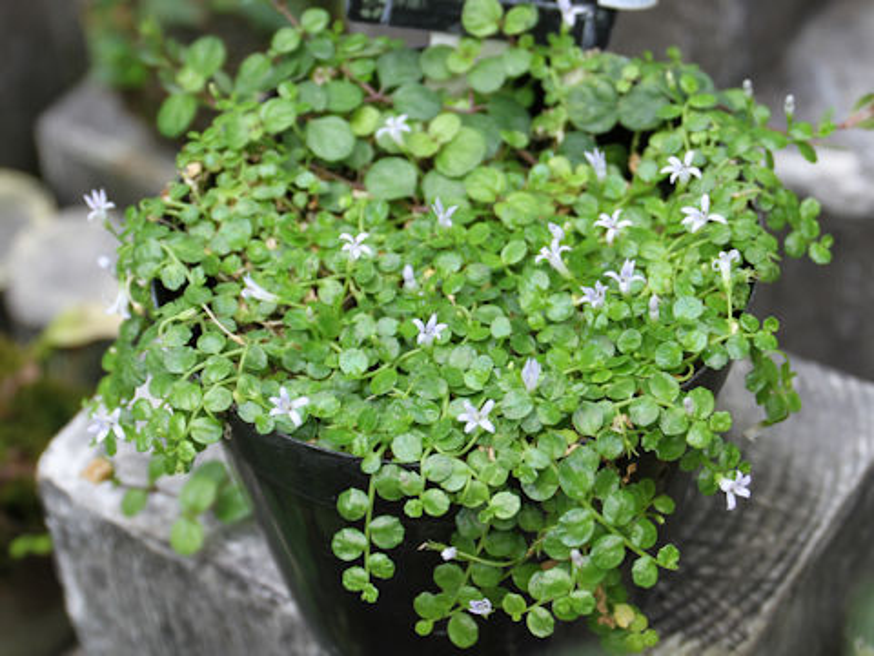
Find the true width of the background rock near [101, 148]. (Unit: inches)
2.6 inches
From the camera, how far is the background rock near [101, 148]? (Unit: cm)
75.6 centimetres
